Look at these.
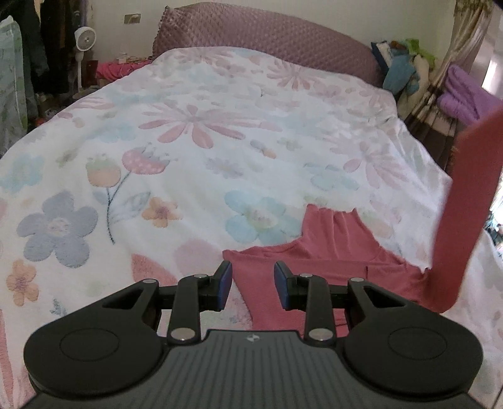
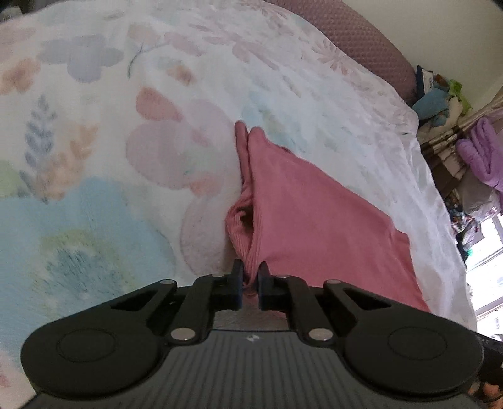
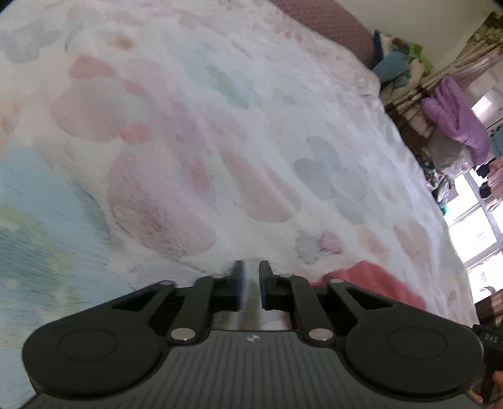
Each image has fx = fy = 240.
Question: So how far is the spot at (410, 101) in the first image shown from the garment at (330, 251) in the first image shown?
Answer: About 73.8 inches

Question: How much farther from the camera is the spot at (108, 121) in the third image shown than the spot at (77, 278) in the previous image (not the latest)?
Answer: 1.5 inches

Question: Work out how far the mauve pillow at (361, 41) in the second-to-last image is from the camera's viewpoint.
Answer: About 53.0 inches

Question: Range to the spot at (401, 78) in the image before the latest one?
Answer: About 56.6 inches

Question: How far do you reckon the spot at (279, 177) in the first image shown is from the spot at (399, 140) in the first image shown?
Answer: About 36.6 inches

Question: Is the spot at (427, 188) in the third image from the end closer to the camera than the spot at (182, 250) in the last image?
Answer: Nope

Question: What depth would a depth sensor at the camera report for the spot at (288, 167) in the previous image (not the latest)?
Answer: About 12.3 inches

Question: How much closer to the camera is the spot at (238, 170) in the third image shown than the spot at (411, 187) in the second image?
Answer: 18.6 inches

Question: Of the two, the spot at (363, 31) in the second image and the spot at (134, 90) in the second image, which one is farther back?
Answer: The spot at (363, 31) in the second image

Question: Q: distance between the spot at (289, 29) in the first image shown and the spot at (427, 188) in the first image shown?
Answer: About 60.8 inches

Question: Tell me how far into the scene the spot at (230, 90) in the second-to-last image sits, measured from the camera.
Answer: About 15.9 inches

